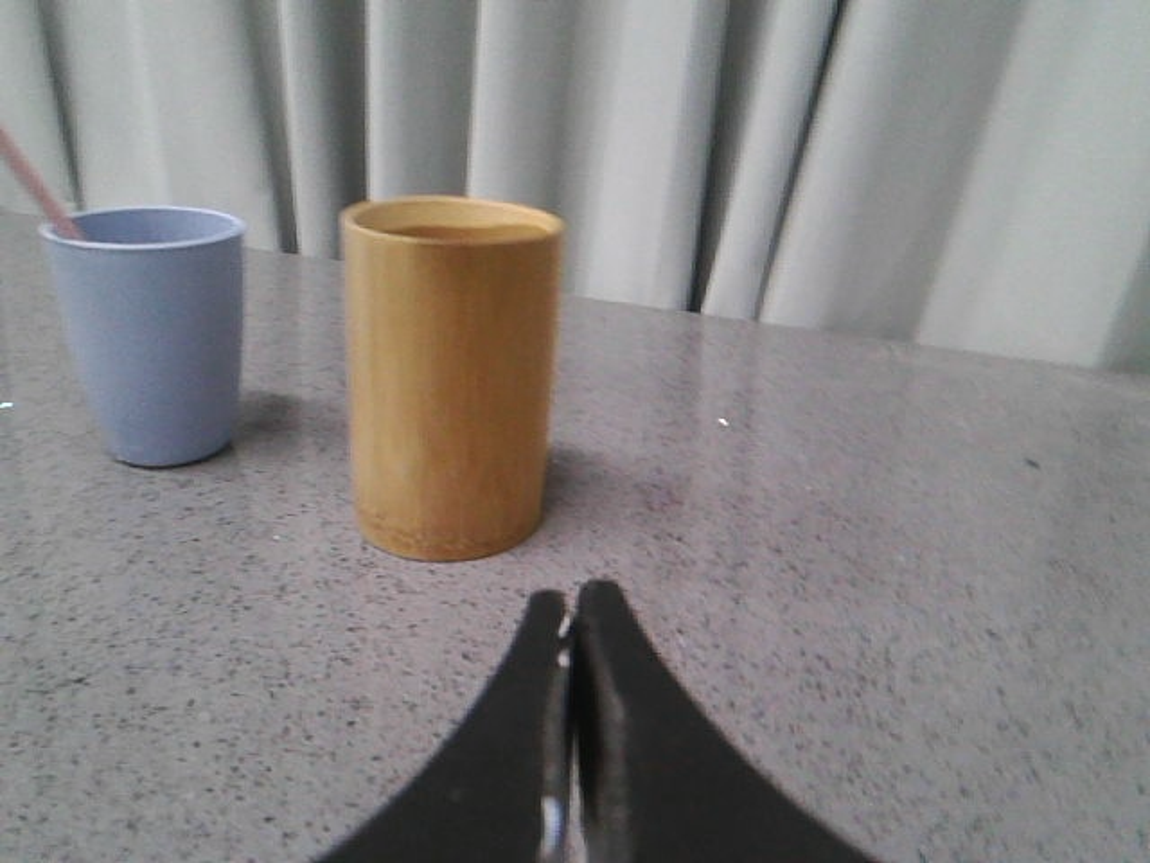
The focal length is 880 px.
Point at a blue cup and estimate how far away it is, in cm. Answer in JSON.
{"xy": [150, 288], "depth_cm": 35.5}
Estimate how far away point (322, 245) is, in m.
0.760
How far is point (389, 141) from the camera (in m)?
0.709
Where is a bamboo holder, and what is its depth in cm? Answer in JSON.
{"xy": [453, 277], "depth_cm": 29.9}
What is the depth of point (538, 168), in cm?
69.5
